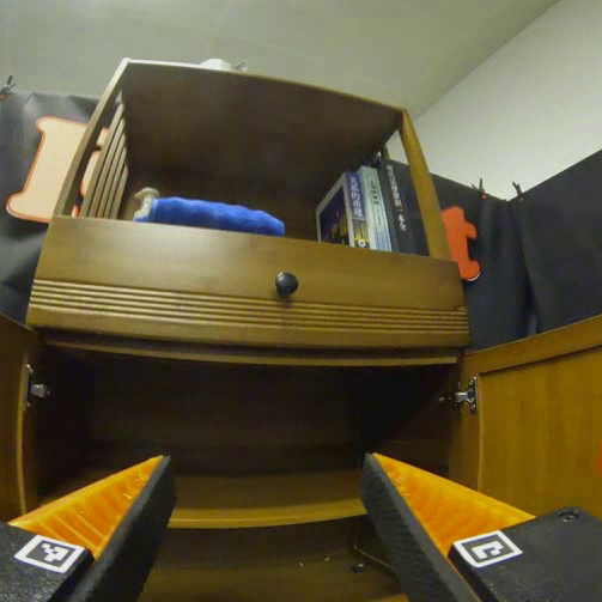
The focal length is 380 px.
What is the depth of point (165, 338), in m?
0.367
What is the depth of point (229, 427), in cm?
66.3
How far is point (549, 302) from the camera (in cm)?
100.2
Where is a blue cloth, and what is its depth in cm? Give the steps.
Pixel: (184, 212)
Edges: (151, 208), (283, 222)
Apparent size = sqrt((283 - 151)^2 + (222 - 208)^2) = 133 px
Actual size: about 17.1 cm
Distance = focal length * actual size / apparent size = 380 * 17.1 / 133 = 48.9 cm
